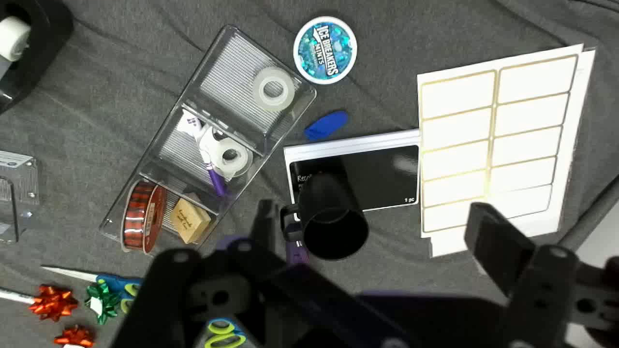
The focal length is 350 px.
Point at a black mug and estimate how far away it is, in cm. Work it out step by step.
Pixel: (334, 224)
Endpoints: (300, 192), (361, 246)
Apparent size = √((361 - 300)² + (246 - 192)²) = 81 px
Real size ≈ 11.0 cm
Distance from the camera = focal length · real size / apparent size = 350 · 11.0 / 81 = 47.5 cm
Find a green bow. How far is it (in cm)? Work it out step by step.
Pixel: (97, 290)
Endpoints: (92, 285), (113, 316)
Apparent size = √((113 - 92)² + (316 - 285)²) = 37 px
Real size ≈ 6.6 cm
Distance from the camera = focal length · real size / apparent size = 350 · 6.6 / 37 = 62.4 cm
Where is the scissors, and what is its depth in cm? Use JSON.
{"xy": [123, 285], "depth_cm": 59.2}
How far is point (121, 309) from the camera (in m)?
0.628
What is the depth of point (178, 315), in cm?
8.4
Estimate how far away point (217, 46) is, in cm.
43.3
